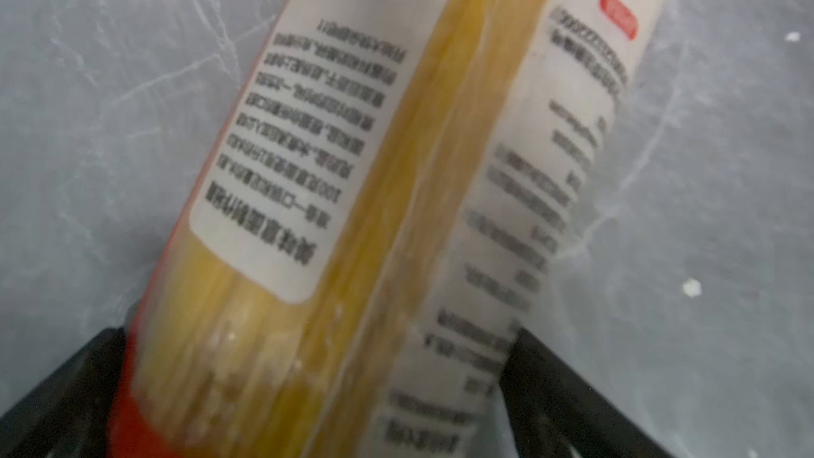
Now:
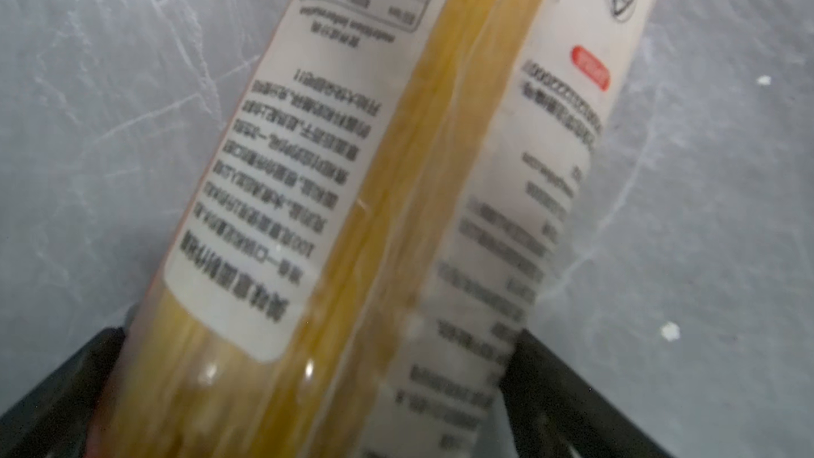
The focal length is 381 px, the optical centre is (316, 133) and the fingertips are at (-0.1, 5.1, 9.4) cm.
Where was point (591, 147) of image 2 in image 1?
[616, 99]
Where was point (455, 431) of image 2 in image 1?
[480, 375]
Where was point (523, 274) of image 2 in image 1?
[547, 224]
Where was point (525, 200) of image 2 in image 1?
[551, 148]
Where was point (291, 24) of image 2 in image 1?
out of view
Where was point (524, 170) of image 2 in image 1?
[551, 118]
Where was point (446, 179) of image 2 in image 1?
[474, 125]
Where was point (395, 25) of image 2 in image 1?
out of view
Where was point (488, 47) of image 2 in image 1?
out of view
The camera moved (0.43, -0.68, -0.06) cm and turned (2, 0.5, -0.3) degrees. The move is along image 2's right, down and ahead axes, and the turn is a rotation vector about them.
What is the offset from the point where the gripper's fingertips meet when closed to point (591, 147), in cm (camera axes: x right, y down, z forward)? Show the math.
Match in image 1: (616, 99)
Lens distortion: small
Corrected for the turn = (616, 99) rotated by (-2, -0.5, 0.3) degrees = (610, 114)
Parallax in y = 114 - 147 = -33 px
Pixels from centre = 114 - 133 = -19 px
Depth = (focal length · move down - pixels from centre · move ahead) / parallax = (381 · (-0.68) - (-19) · (-0.06)) / (-33) = (-259.08 - 1.14) / (-33) = -260.22 / (-33) = 7.9 cm
Right of the camera = (x - centre x) · depth / focal length = (591 - 316) · 7.9 / 381 = 5.7 cm
Down from the camera = (y - centre y) · depth / focal length = (147 - 133) · 7.9 / 381 = 0.3 cm
Offset = (right, down, depth) - fingertips = (5.7, 0.3, 7.9) - (-0.1, 5.1, 9.4) = (5.8, -4.8, -1.5) cm
Between the fingers? no
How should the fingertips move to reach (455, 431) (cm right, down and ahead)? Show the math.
Match in image 1: (480, 375)
Lens distortion: small, but non-square pixels can throw off triangulation
Estimated depth ≈ 7.4 cm
Right of the camera ≈ 2.7 cm
Down from the camera ≈ 5.5 cm
Offset = (right, down, depth) - fingertips = (2.7, 5.5, 7.4) - (-0.1, 5.1, 9.4) = (2.8, 0.4, -2.0) cm
Between the fingers? maybe
